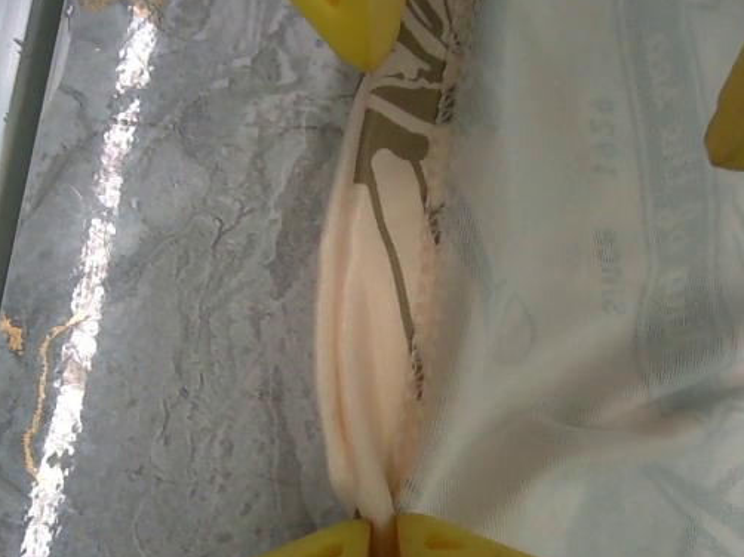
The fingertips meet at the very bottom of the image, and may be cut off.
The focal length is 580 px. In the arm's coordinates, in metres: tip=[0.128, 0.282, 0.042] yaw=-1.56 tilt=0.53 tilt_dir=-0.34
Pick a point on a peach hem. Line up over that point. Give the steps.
Peach hem: at (369, 402)
Spot straight below the gripper: (358, 503)
Offset right in the image: about 0.000 m
Offset up in the image: about 0.022 m
Image right, in the arm's axes = (cos(yaw), sin(yaw)) = (cos(-1.56), sin(-1.56)) = (0.011, -1.000)
Image up, in the arm's axes = (-sin(yaw), cos(yaw)) = (1.000, 0.011)
Move = offset right * image right + offset up * image up = 0.000 * (0.011, -1.000) + 0.022 * (1.000, 0.011) = (0.022, 0.000) m
Target = tip + move = (0.128, 0.282) + (0.022, 0.000) = (0.150, 0.282) m
Length of the move = sqrt(0.022^2 + 0.000^2) = 0.022 m
Lined up before the move (within 0.02 m)? 0.022 >= 0.02, so no
